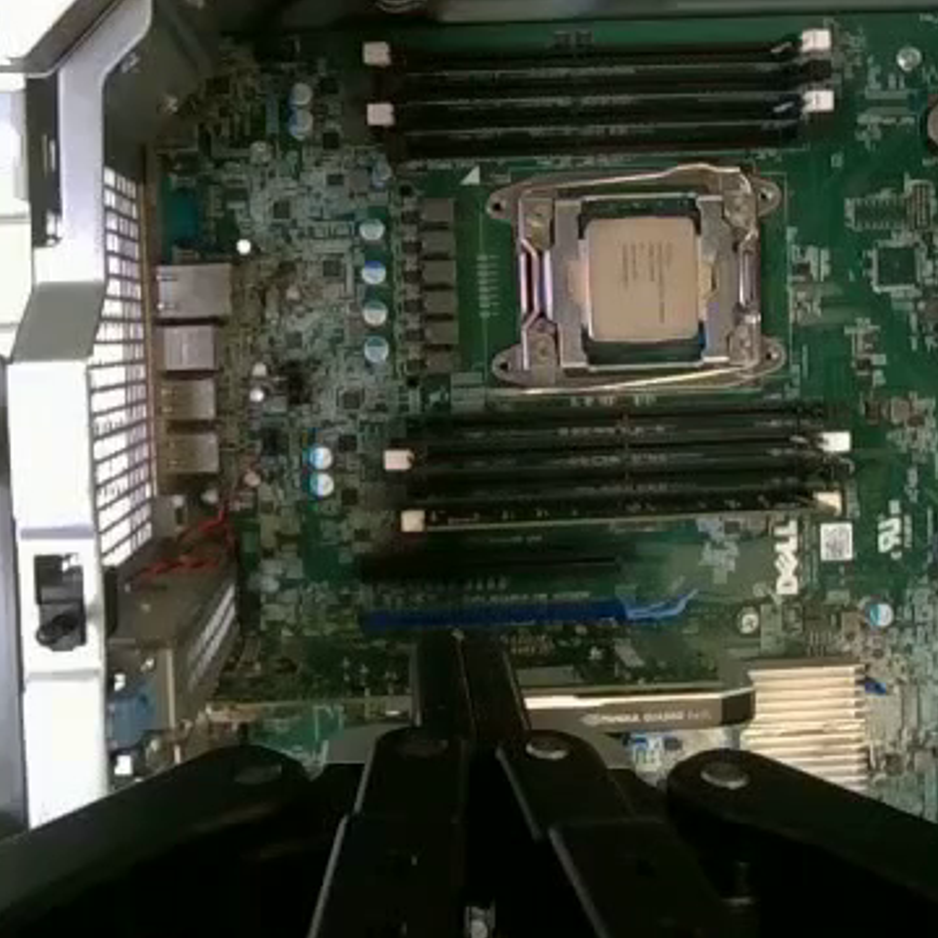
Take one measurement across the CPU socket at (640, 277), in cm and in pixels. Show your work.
True size ≈ 8.3 cm
Endpoints: (519, 281), (759, 274)
Size in the image = √((759 − 519)² + (281 − 274)²) = 240 px
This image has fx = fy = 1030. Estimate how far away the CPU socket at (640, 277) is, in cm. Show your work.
Distance from the camera = focal length × true size / size in the image = 1030 × 8.3 / 240 = 35.6 cm
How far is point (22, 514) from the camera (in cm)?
20.8
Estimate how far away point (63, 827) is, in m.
0.090
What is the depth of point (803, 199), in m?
0.357
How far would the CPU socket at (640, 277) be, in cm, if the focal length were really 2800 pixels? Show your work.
Distance from the camera = focal length × true size / size in the image = 2800 × 8.3 / 240 = 96.8 cm
